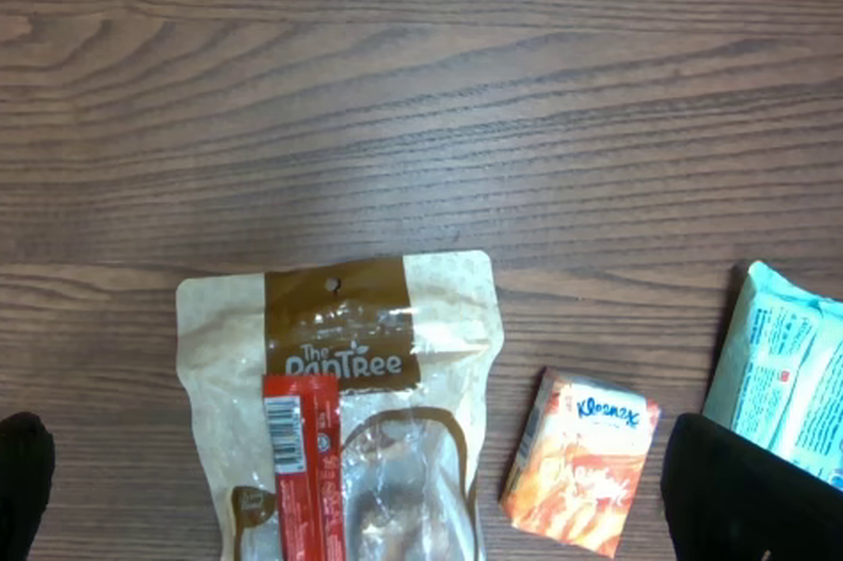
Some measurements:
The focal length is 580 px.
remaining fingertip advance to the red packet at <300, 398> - 12.7 centimetres
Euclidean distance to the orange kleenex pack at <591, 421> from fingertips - 20.8 centimetres
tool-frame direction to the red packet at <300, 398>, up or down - down
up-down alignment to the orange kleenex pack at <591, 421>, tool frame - 11.7 centimetres down
